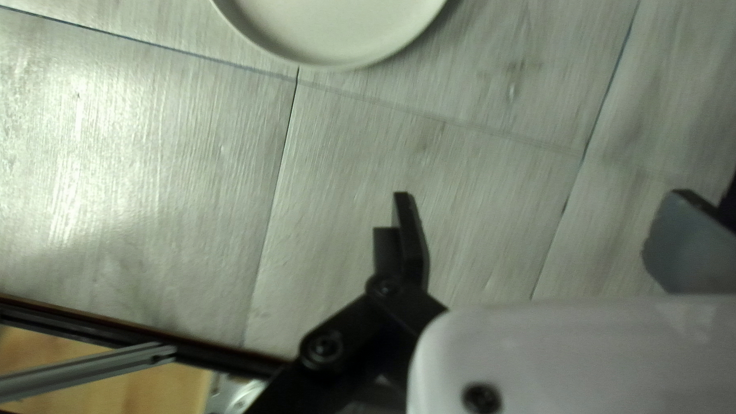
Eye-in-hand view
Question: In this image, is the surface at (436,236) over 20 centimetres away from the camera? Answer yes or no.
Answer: yes

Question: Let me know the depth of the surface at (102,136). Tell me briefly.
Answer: 43 centimetres or so.

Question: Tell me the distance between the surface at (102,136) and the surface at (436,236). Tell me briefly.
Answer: approx 36 centimetres

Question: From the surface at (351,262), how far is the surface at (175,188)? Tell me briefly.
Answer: Somewhere around 20 centimetres.

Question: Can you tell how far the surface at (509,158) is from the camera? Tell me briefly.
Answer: Depth: 43 centimetres.

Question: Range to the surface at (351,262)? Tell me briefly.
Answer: Maybe 46 centimetres.

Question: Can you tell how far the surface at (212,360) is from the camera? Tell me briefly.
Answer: It's roughly 47 centimetres from the lens.

